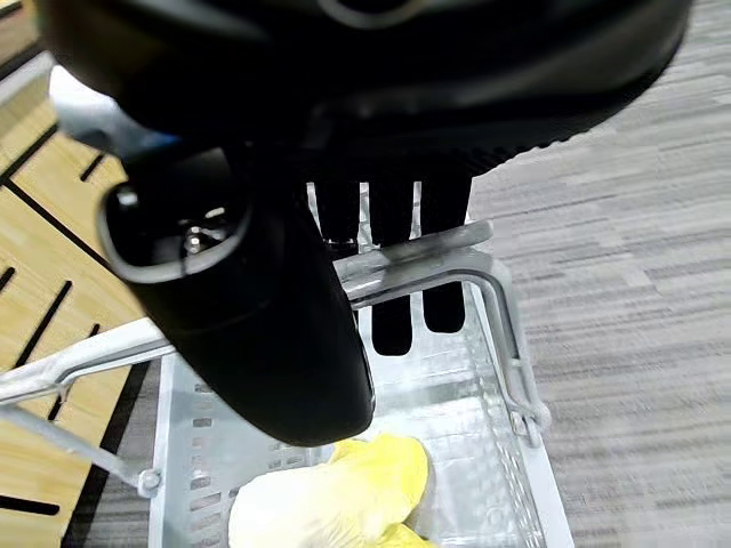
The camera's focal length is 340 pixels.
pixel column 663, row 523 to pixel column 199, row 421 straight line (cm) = 60.4
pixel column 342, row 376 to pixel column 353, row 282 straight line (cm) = 3.2
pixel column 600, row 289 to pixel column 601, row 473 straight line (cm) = 35.4
